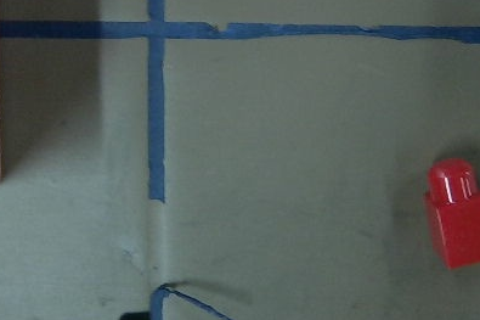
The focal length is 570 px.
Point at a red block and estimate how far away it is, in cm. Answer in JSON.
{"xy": [459, 209], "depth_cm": 31.7}
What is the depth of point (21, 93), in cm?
33.6
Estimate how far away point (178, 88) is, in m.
0.336
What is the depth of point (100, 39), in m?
0.331
